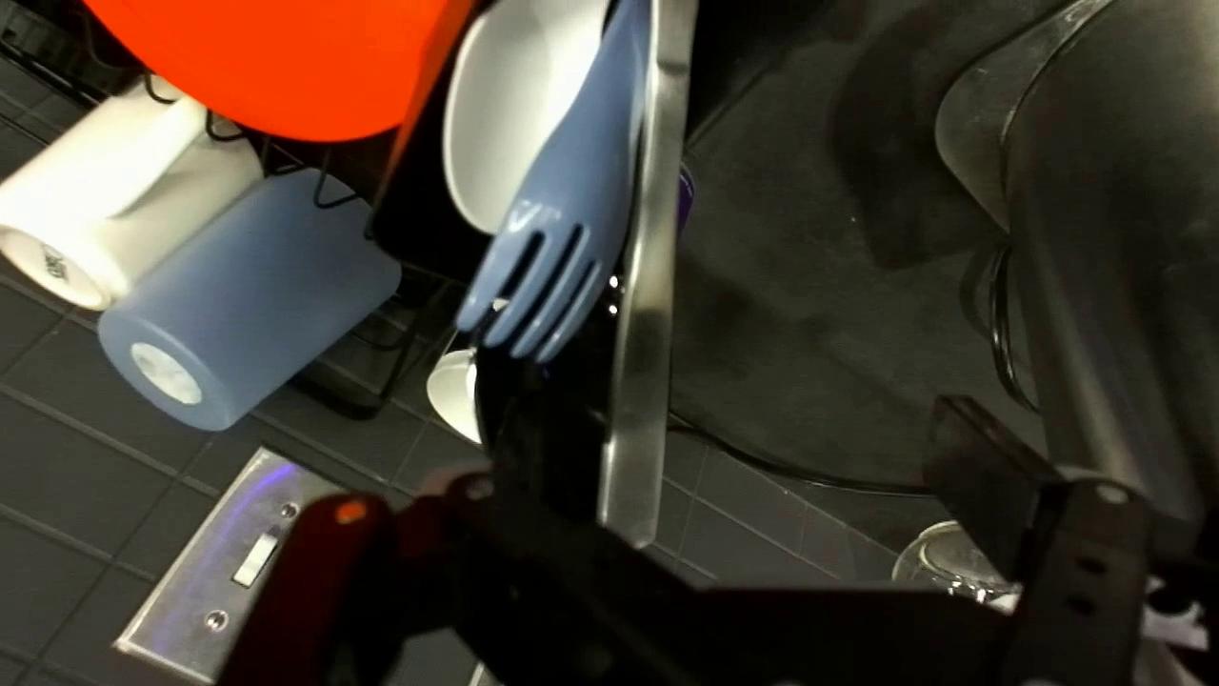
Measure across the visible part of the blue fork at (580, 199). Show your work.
True span: about 6.9 cm
Edge pixels: (505, 347), (646, 72)
Apparent span = sqrt((646 - 505)^2 + (347 - 72)^2) = 309 px
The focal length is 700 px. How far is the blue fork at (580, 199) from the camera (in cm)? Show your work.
Depth = focal length * true span / apparent span = 700 * 6.9 / 309 = 15.6 cm
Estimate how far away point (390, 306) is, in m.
0.433
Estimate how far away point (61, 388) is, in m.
0.363
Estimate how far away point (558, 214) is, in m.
0.143
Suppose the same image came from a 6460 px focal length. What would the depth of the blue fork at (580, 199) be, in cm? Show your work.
Depth = focal length * true span / apparent span = 6460 * 6.9 / 309 = 144.3 cm
